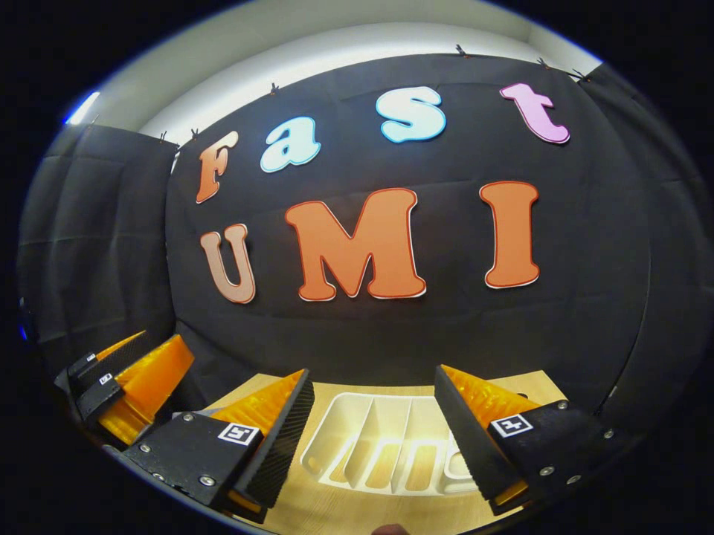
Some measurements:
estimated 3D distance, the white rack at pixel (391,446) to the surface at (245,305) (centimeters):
70
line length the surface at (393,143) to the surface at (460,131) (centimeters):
17
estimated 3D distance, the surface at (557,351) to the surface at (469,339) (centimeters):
31
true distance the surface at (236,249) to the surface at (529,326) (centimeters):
95
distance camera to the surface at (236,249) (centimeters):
75
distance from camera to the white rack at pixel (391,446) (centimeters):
40
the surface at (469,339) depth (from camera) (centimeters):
57
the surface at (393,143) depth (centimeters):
52
